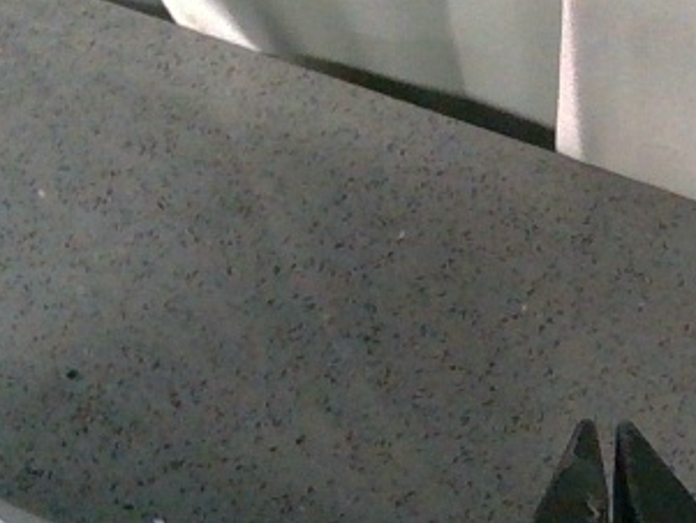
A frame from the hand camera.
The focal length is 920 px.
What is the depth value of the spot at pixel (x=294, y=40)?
Roughly 43.8 centimetres from the viewpoint.
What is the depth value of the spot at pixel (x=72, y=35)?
Depth: 45.0 centimetres.
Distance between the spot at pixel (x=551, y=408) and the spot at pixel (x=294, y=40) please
Looks like 21.8 centimetres.
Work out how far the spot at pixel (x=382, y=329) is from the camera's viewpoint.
Its depth is about 34.7 centimetres.
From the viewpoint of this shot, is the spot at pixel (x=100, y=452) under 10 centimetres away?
no
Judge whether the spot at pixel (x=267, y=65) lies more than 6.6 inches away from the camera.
yes
